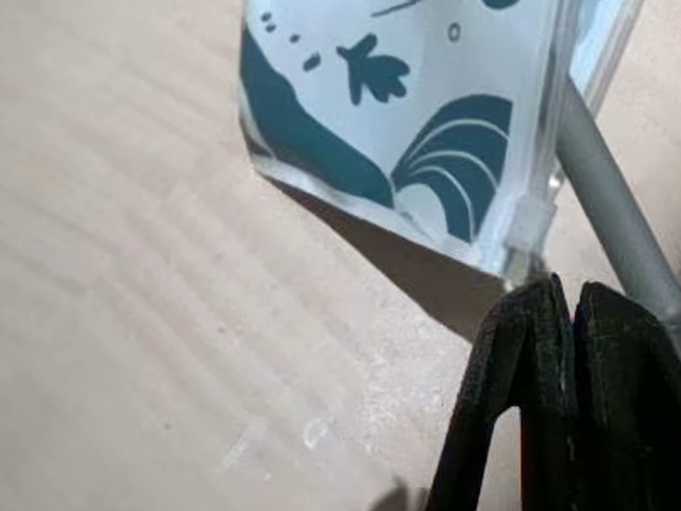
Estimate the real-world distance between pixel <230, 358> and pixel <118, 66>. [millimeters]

About 86 millimeters.

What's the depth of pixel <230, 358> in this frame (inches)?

Looks like 11.6 inches.

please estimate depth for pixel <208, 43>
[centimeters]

Its depth is about 31.7 centimeters.

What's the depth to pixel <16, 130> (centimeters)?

The depth is 30.7 centimeters.

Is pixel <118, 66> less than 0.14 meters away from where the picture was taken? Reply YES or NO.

NO

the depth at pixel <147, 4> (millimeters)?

I'd estimate 318 millimeters.

